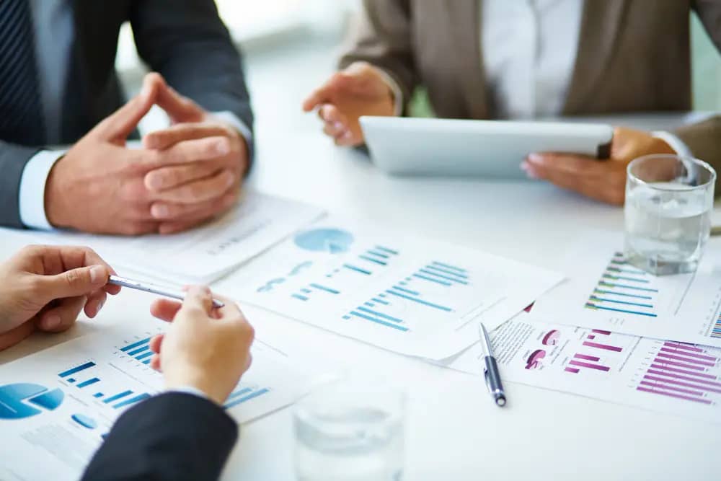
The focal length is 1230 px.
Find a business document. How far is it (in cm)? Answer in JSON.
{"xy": [386, 285], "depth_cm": 108.0}
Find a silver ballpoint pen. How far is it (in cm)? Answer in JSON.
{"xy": [153, 288], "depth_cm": 102.2}
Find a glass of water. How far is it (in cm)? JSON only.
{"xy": [668, 212], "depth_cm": 109.2}
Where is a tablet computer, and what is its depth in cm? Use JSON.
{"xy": [475, 144], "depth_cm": 121.9}
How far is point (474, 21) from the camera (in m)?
1.479
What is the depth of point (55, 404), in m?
0.932
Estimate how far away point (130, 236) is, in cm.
119.5
